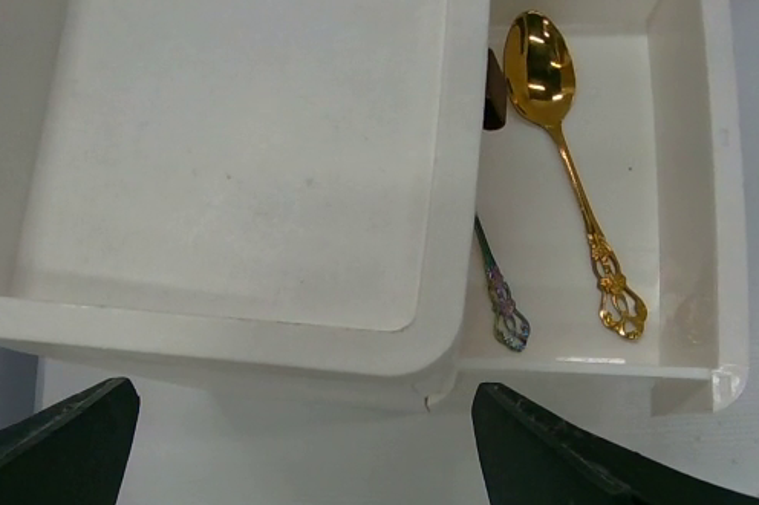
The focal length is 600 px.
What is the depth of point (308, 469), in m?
0.439
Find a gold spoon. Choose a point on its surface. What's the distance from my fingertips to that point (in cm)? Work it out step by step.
Where the fingertips would meet: pixel (303, 392), depth: about 14.9 cm
Gold spoon: pixel (540, 77), depth: about 35.7 cm
Forward = object depth - fingertip depth = 35.7 - 14.9 = 20.8 cm
Right of the fingertips: about 13.5 cm
Down from the fingertips: about -16.6 cm
Total distance = sqrt(forward^2 + right^2 + down^2) = sqrt(20.8^2 + 13.5^2 + (-16.6)^2) = 29.8 cm
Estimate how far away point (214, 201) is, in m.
0.223
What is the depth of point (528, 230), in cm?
35.9
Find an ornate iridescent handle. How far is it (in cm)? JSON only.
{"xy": [510, 322], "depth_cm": 35.0}
